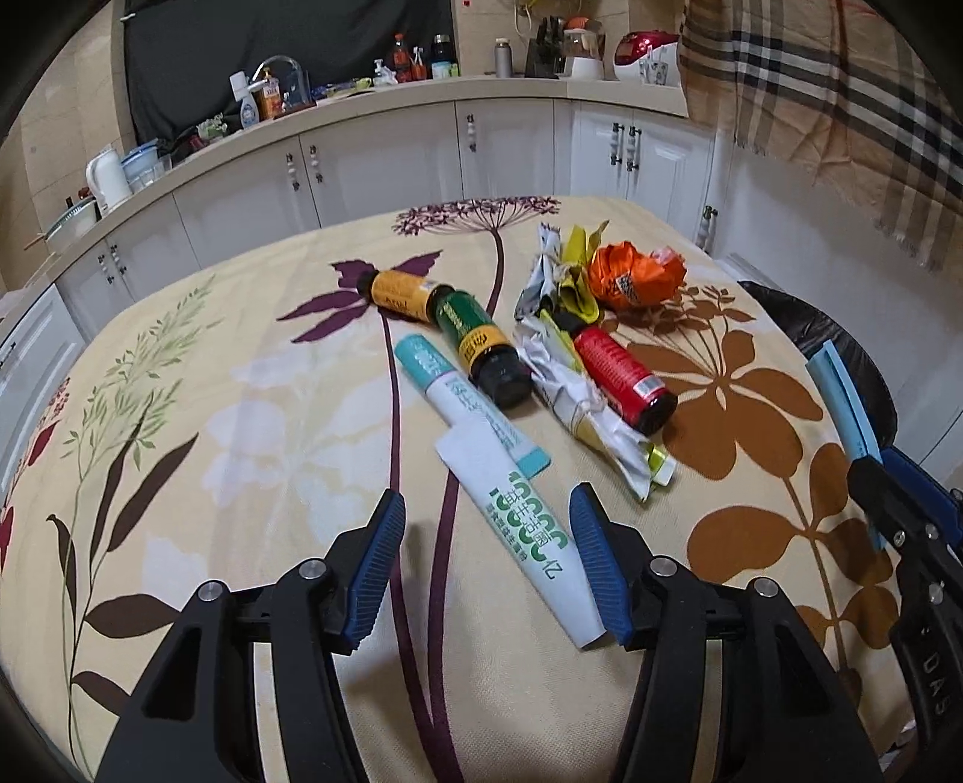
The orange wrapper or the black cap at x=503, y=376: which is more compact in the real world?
the black cap
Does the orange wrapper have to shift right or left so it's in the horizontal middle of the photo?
left
